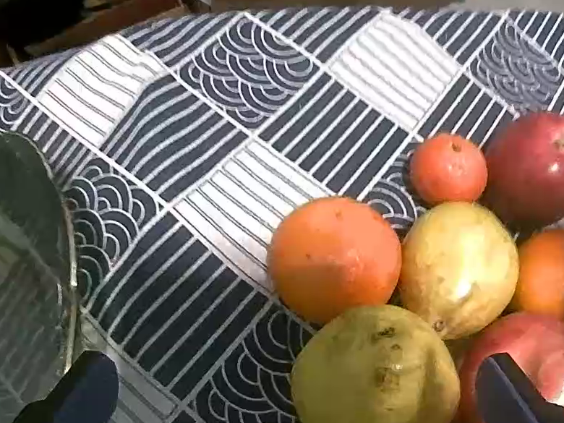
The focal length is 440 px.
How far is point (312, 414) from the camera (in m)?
0.16
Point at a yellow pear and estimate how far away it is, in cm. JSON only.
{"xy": [458, 268], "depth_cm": 18.6}
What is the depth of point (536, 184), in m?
0.23
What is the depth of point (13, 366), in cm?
21.3
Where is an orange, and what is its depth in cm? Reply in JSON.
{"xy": [333, 259], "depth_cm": 18.9}
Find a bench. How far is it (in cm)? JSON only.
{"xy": [356, 87], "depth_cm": 28.8}
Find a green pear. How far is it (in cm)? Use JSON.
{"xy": [374, 384], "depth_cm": 14.7}
